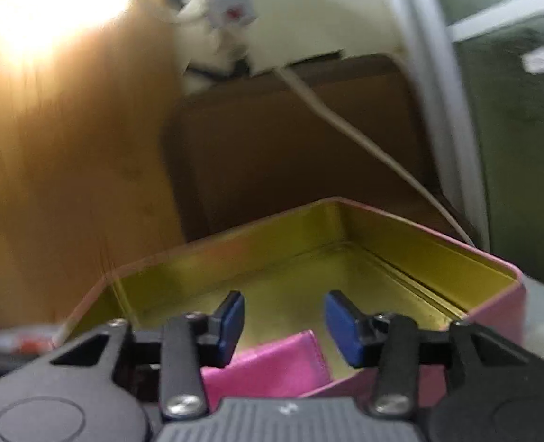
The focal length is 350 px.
<question>Range to point (51, 12)?
[A] 38 cm [B] 57 cm</question>
<answer>[A]</answer>
<question>Which is further into the scene, point (265, 249) or point (74, 362)?
[A] point (265, 249) [B] point (74, 362)</question>
<answer>[A]</answer>
<question>What's the spatial distance between point (155, 2) and point (74, 362)?
[A] 186 cm [B] 49 cm [C] 96 cm [D] 363 cm</question>
<answer>[B]</answer>
<question>does point (61, 120) sit further than 68 cm away from the lens
[A] No [B] Yes</question>
<answer>[A]</answer>
<question>Tell me the distance from the viewpoint to point (137, 221).
[A] 21 cm [B] 32 cm [C] 48 cm</question>
<answer>[C]</answer>
<question>what is distance of point (132, 116) to the camera
[A] 44 cm [B] 23 cm</question>
<answer>[A]</answer>
